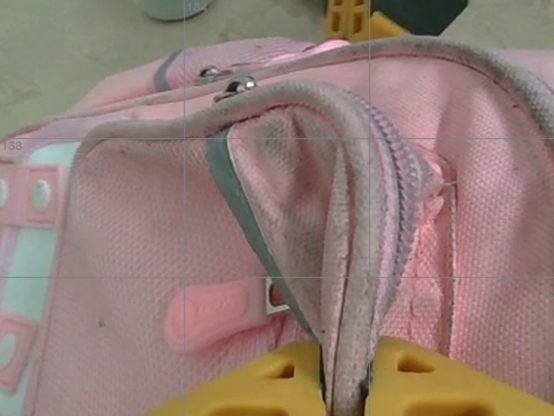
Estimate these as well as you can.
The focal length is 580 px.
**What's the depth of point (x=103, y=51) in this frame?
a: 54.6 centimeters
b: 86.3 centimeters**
a

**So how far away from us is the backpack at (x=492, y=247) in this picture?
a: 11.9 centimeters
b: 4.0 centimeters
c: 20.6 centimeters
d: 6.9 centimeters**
a

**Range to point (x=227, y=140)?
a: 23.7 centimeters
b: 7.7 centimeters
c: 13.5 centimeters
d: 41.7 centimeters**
c

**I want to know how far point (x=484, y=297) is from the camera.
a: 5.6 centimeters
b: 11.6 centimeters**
b

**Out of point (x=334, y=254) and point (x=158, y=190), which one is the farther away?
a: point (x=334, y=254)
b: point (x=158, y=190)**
b

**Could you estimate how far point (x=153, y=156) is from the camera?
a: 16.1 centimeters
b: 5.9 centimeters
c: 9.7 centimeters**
a

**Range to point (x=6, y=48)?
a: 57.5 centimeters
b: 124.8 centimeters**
a

